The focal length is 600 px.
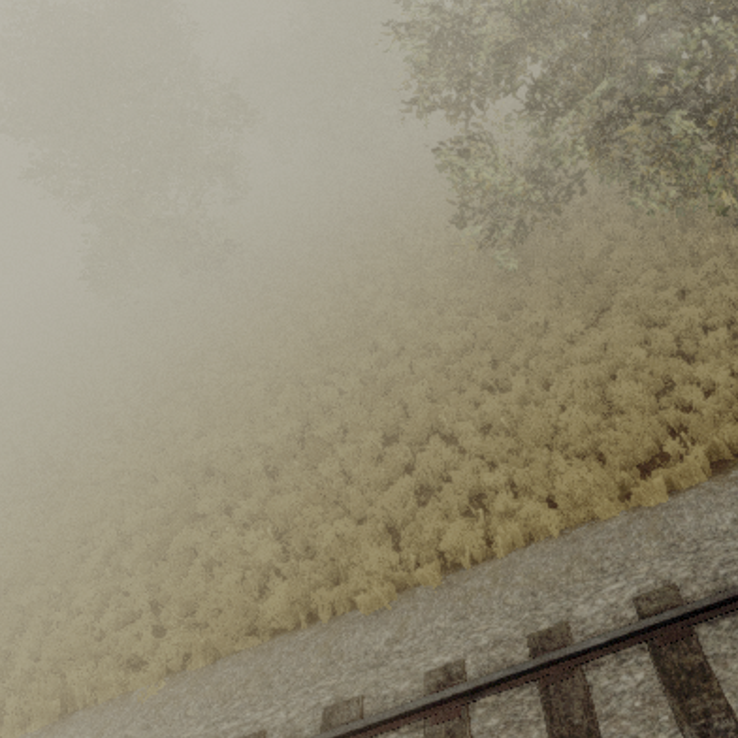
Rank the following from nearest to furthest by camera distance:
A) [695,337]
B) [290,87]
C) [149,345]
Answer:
[695,337]
[149,345]
[290,87]

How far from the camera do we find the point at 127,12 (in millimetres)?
27780

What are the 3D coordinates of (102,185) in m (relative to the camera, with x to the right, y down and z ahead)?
(-12.03, -8.57, 28.64)

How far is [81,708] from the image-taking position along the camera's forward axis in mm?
11833

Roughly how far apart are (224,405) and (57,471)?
5906 mm

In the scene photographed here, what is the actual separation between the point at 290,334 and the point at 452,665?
15.3 m

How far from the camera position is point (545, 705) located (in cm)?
703

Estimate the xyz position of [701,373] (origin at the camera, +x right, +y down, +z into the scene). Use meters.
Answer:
(6.02, 0.09, 10.31)

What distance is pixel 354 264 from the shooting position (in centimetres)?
2553

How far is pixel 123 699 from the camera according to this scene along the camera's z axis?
36.5 ft

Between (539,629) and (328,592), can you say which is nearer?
(539,629)

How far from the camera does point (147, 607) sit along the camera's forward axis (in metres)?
13.4

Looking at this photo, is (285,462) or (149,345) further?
(149,345)

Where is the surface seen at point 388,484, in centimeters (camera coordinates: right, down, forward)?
(47, 226, 1267)

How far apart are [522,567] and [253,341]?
16.1 metres

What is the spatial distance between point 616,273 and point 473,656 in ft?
32.1

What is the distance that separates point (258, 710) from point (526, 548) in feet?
13.9

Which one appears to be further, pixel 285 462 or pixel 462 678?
pixel 285 462

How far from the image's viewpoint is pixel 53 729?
11370 mm

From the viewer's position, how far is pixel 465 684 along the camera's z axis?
7.53m

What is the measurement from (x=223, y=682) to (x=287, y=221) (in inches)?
1284

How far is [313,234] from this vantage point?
110 ft

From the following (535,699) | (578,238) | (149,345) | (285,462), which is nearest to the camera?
(535,699)
